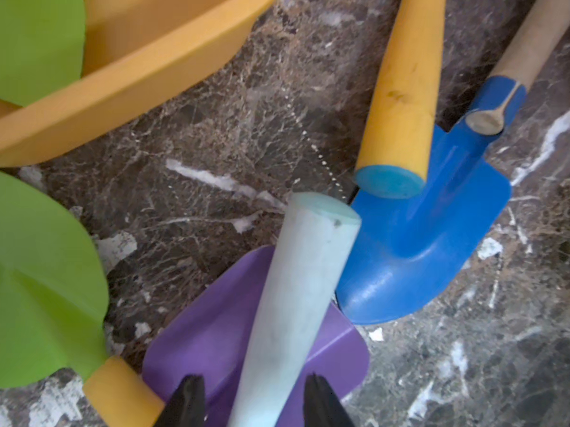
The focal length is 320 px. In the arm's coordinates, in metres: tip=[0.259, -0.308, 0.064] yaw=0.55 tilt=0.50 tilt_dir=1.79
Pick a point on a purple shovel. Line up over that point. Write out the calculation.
Purple shovel: pixel (212, 327)
Going straight down, the gripper lands at: (240, 350)
Gap right in the image ≈ -0.010 m
Gap up in the image ≈ 0.006 m
Image right, in the arm's axes = (cos(yaw), sin(yaw)) = (cos(0.55), sin(0.55)) = (0.853, 0.523)
Image up, in the arm's axes = (-sin(yaw), cos(yaw)) = (-0.523, 0.853)
Move = gap right * image right + gap up * image up = -0.010 * (0.853, 0.523) + 0.006 * (-0.523, 0.853) = (-0.012, 0.000) m
Target = tip + move = (0.259, -0.308) + (-0.012, 0.000) = (0.247, -0.308) m
Distance to move = sqrt((-0.012)^2 + 0.000^2) = 0.012 m
Already lined up (within 0.02 m)? 0.012 < 0.02, so yes
